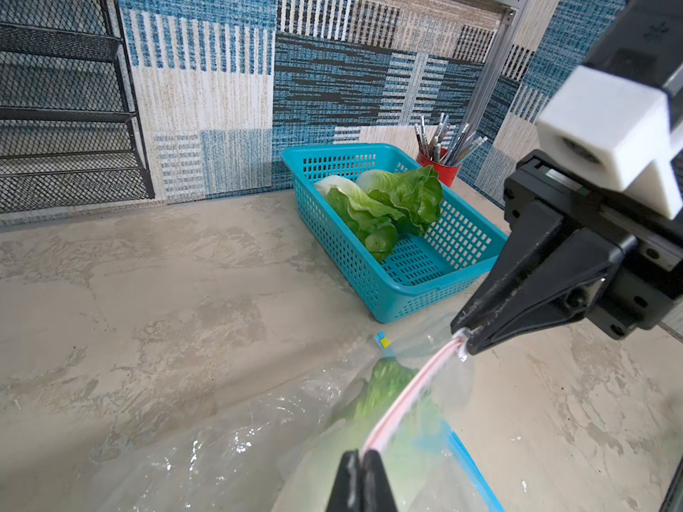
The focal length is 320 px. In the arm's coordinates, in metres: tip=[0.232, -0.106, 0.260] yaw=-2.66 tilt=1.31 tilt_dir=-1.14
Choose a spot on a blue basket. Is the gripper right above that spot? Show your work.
Blue basket: at (420, 292)
Where the gripper would land: (362, 463)
Gap right in the image ≈ 0.100 m
Gap up in the image ≈ 0.235 m
Image right, in the arm's axes = (cos(yaw), sin(yaw)) = (cos(-2.66), sin(-2.66)) = (-0.886, -0.463)
Image up, in the arm's axes = (-sin(yaw), cos(yaw)) = (0.463, -0.886)
Move = gap right × image right + gap up × image up = 0.100 × (-0.886, -0.463) + 0.235 × (0.463, -0.886) = (0.020, -0.255) m
Target = tip + move = (0.232, -0.106) + (0.020, -0.255) = (0.252, -0.361) m
Distance to move = √(0.020² + (-0.255)²) = 0.256 m
Lined up (within 0.02 m)? 0.256 ≥ 0.02, so no
